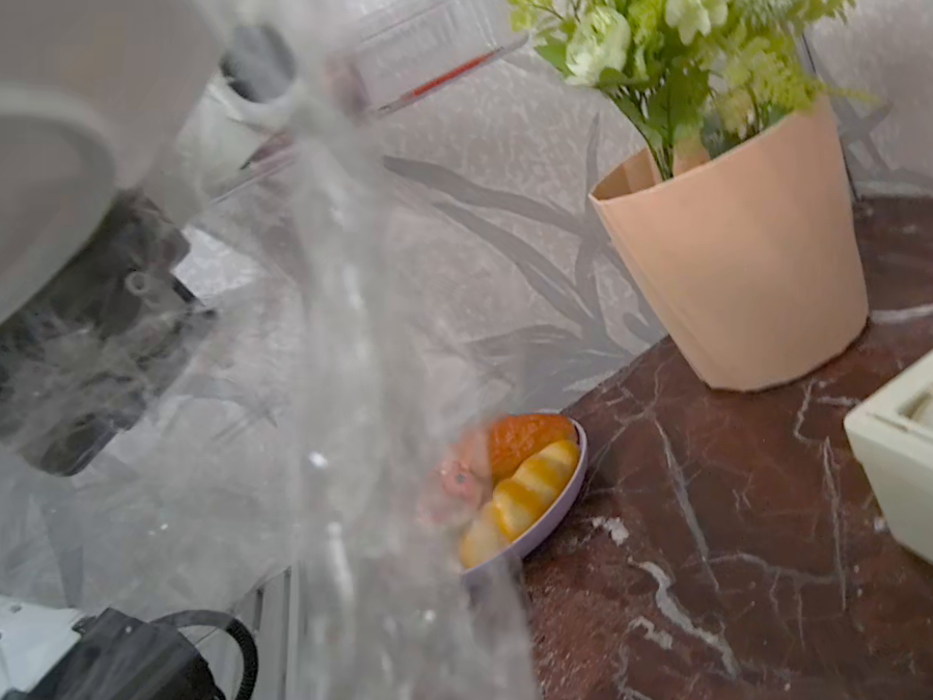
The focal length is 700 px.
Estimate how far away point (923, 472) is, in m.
0.310
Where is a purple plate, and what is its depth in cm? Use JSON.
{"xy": [532, 536], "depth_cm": 51.0}
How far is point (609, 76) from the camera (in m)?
0.500
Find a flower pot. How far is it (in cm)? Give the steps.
Location: (733, 238)
Endpoints: (714, 160), (775, 383)
Span in pixels = sqrt((775 - 714)^2 + (383 - 160)^2) = 231 px
True span ≈ 17.7 cm
Distance = focal length * true span / span in pixels = 700 * 17.7 / 231 = 53.6 cm
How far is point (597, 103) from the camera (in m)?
0.757
